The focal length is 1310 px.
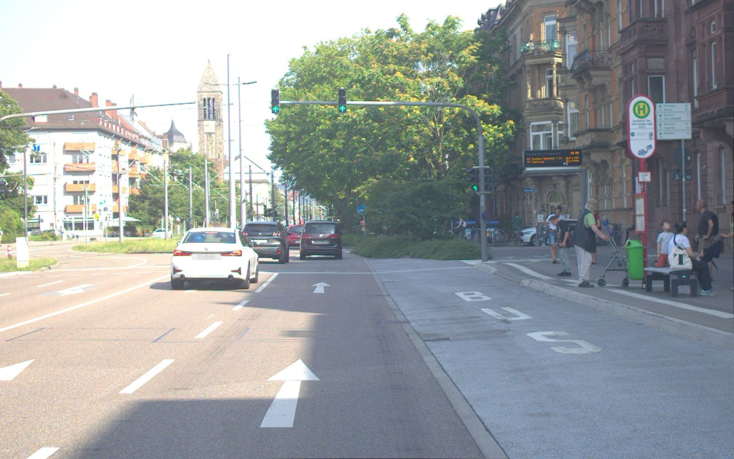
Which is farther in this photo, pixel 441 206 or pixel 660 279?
pixel 441 206

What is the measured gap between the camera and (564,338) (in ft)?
53.4

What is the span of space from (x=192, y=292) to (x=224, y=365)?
14.7 m

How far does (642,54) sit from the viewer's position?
166 ft

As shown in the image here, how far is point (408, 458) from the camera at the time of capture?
8.66 m

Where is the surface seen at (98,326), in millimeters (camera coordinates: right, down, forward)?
(-4045, 1525, 19878)

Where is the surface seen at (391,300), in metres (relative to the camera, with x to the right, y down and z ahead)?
(0.55, 1.53, 26.74)

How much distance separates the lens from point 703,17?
46.5m

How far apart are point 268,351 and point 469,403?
5.09m

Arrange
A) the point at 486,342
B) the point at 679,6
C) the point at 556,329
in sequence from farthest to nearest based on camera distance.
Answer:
1. the point at 679,6
2. the point at 556,329
3. the point at 486,342

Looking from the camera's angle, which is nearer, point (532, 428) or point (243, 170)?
point (532, 428)

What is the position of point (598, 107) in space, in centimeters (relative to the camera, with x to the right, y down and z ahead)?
(1185, -590, 6641)

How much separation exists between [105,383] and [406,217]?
42.9 m

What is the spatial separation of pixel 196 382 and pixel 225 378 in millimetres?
417

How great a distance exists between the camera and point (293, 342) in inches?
678

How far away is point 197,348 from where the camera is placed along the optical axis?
16398mm

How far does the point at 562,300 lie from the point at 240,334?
299 inches

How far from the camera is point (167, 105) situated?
44094mm

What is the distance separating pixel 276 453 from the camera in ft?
28.6

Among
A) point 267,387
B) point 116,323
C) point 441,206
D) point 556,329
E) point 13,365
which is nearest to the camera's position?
point 267,387

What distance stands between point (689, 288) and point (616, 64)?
41657 millimetres

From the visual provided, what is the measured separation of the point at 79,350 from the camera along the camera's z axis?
16.1 metres

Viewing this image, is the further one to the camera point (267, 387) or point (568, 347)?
point (568, 347)
